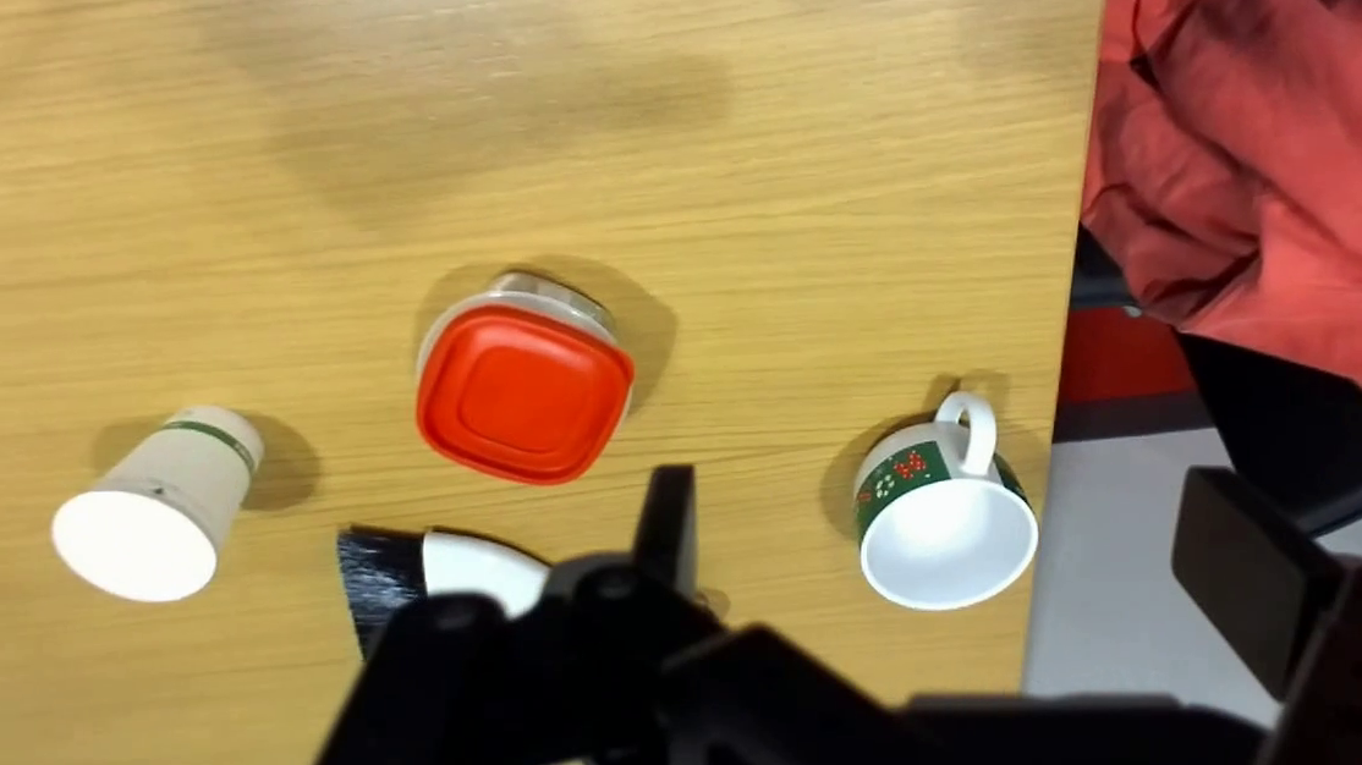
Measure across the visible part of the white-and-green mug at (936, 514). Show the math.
True size ≈ 14.1 cm
Opposite edges: (902, 429), (973, 604)
Size in pixels = √((973 - 902)² + (604 - 429)²) = 189 px
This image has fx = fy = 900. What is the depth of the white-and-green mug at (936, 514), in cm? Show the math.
Depth = focal length · true size / size in pixels = 900 · 14.1 / 189 = 67.1 cm
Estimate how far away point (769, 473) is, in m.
0.69
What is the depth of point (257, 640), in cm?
75.4
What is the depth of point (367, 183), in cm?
52.5
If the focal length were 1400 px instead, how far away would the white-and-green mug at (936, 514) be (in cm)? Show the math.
Depth = focal length · true size / size in pixels = 1400 · 14.1 / 189 = 104.4 cm
